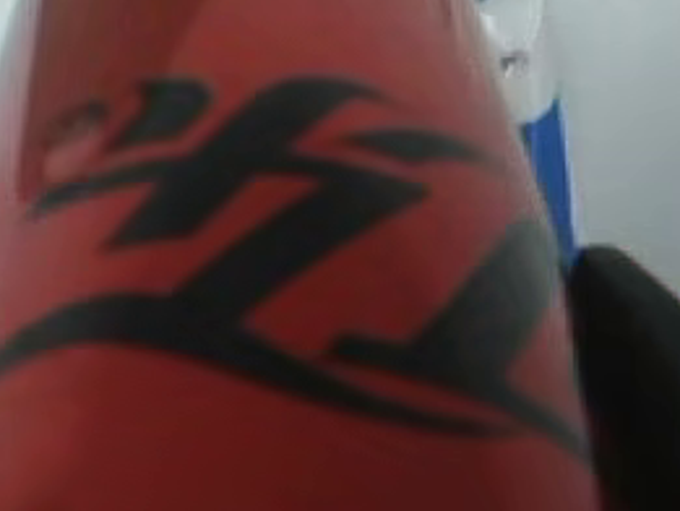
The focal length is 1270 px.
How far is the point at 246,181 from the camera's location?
0.091 meters

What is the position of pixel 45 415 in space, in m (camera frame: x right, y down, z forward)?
(-0.018, 0.010, 0.079)

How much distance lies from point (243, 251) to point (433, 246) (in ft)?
0.047

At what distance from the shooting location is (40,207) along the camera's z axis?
0.094 metres

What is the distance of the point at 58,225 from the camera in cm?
9.1

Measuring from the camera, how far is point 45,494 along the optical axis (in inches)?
2.95

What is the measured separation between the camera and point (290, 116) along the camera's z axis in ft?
0.319

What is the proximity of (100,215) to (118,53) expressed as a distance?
0.021 metres

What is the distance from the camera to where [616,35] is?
32.7cm

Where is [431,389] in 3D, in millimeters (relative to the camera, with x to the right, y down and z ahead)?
(6, 8, 83)

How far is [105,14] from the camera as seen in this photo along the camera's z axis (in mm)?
111

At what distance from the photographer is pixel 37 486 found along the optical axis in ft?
0.247

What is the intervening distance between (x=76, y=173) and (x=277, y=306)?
0.021 meters

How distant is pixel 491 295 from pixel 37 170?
0.117 ft

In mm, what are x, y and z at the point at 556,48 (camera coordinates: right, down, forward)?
(56, -53, 330)

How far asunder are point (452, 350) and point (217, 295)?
0.62 inches

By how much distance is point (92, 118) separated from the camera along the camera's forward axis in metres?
0.099
